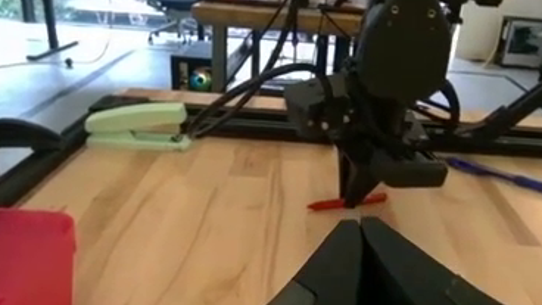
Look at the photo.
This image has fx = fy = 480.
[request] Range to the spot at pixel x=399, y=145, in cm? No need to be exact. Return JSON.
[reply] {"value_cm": 38}
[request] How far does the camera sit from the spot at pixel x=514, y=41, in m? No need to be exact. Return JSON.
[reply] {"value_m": 4.32}
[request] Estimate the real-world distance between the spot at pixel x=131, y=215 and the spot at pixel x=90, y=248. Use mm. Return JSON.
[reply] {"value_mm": 55}
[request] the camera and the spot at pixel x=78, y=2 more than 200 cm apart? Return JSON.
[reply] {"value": true}
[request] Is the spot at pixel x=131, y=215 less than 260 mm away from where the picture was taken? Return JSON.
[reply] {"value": false}
